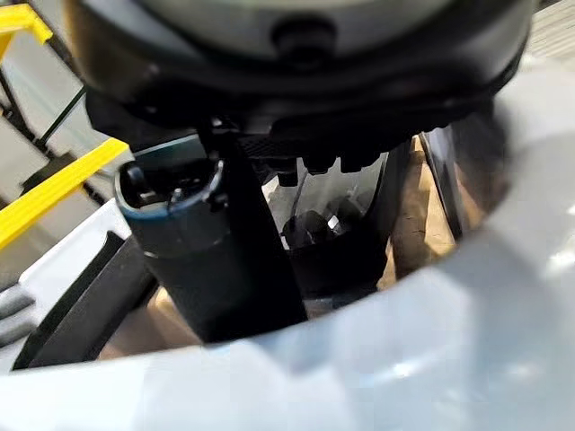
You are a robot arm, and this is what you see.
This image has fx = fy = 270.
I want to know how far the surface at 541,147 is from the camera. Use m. approximately 0.07m
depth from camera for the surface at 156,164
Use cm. approximately 6cm
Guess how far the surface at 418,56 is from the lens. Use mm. approximately 47mm
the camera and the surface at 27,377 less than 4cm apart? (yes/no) no
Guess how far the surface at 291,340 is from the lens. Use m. approximately 0.05m
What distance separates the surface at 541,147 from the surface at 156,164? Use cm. approximately 9cm
